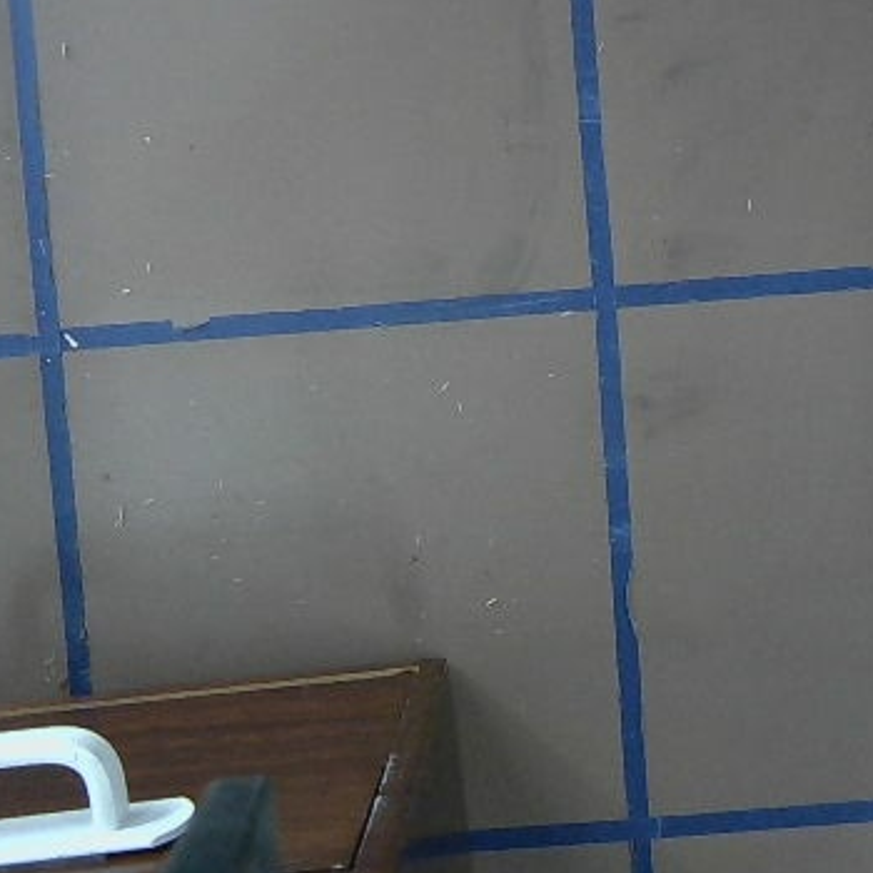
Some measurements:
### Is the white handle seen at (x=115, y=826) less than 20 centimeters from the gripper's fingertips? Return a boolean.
False

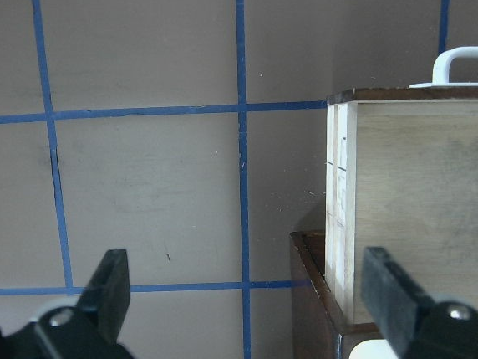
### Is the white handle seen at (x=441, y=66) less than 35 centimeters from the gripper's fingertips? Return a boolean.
True

